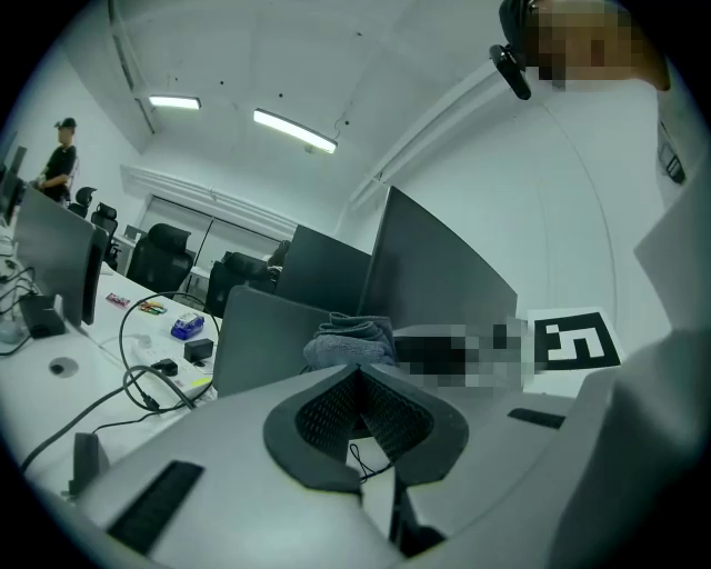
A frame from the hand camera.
<question>I'd like the distance from the camera to the spot at (333, 251). Report lengths in centimeters.</question>
<answer>50.4</answer>
<question>Estimate how far from the lens the spot at (372, 198) is. Report lengths in centimeters.</question>
<answer>288.3</answer>
<question>What is the distance between the camera and the spot at (248, 311) (centimeters)?</question>
<answer>25.7</answer>
<question>Which object has the greater depth, the spot at (330, 363) or the spot at (277, 337)?</question>
<answer>spot at (277, 337)</answer>
